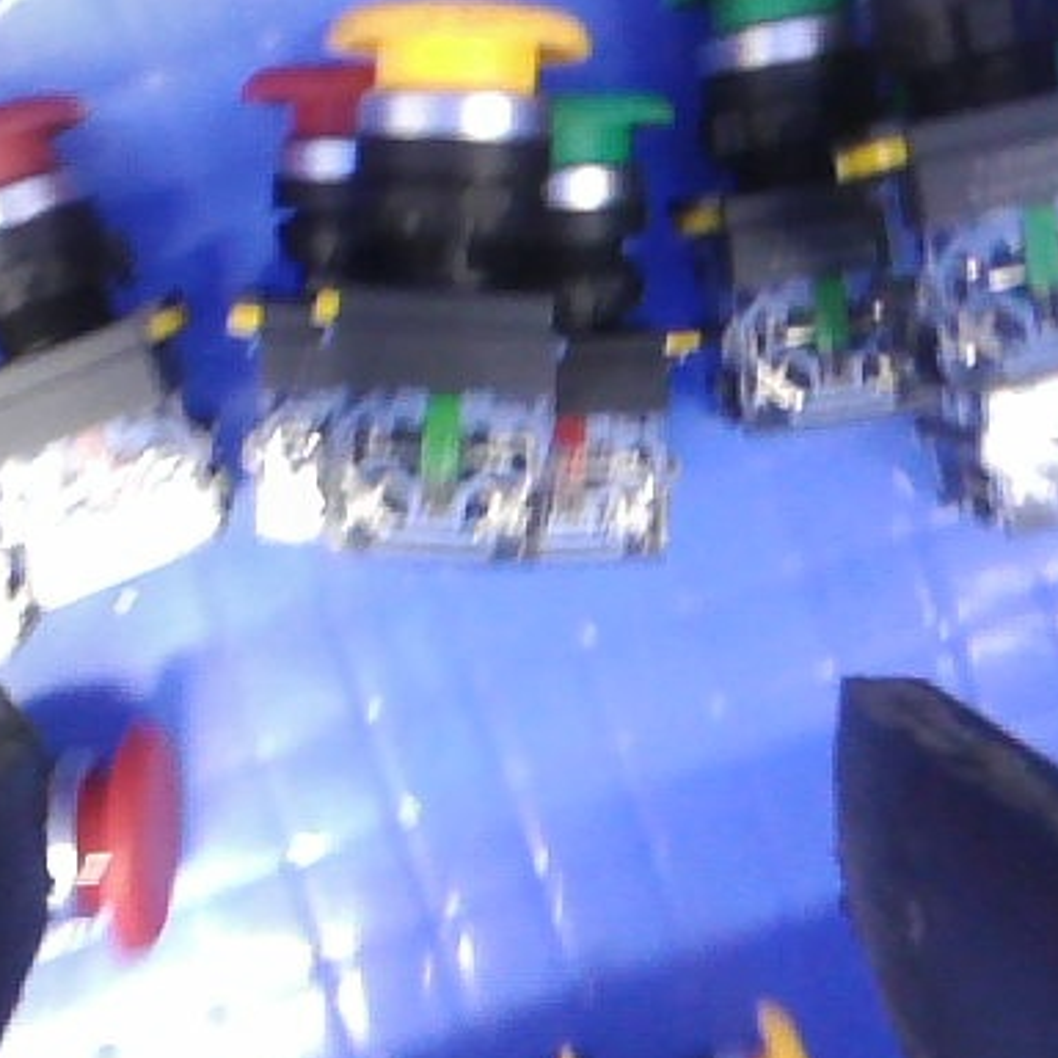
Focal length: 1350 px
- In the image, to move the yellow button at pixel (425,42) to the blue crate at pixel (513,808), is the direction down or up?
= down
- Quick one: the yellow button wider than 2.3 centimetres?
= No
